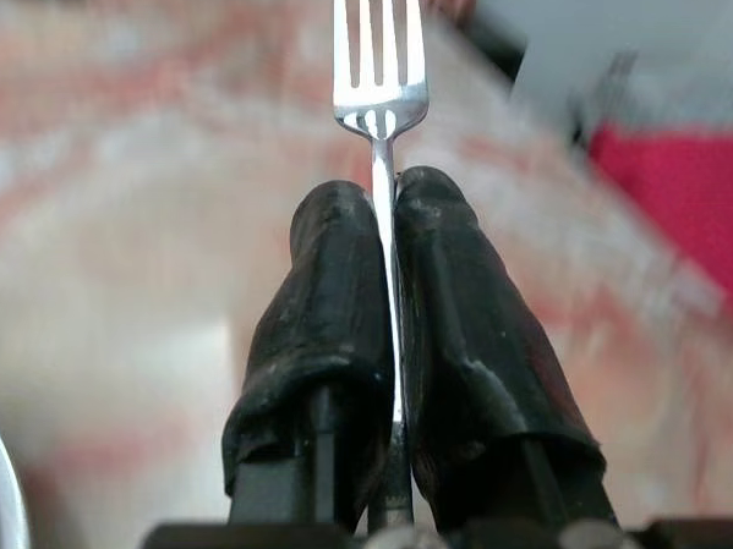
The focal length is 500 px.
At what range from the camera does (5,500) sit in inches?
4.51

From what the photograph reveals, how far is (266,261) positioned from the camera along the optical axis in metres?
0.214

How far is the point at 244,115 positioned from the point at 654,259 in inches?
9.79

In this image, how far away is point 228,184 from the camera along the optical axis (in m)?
0.246

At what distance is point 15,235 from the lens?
20.4 centimetres

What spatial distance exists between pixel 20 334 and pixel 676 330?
0.275m

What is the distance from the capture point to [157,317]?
0.186 metres

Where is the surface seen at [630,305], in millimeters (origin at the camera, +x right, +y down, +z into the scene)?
(128, 15, 235)

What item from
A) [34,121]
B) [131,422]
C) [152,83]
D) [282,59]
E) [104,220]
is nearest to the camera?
[131,422]

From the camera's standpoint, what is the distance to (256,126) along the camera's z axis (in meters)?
0.286

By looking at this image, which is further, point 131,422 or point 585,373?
point 585,373

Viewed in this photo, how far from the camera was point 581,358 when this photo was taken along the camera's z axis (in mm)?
207

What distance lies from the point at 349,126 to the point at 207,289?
0.110 meters

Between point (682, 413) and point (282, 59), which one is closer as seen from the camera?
point (682, 413)

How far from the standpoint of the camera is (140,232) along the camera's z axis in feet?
0.704

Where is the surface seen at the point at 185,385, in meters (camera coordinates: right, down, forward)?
(-0.063, 0.038, 0.169)
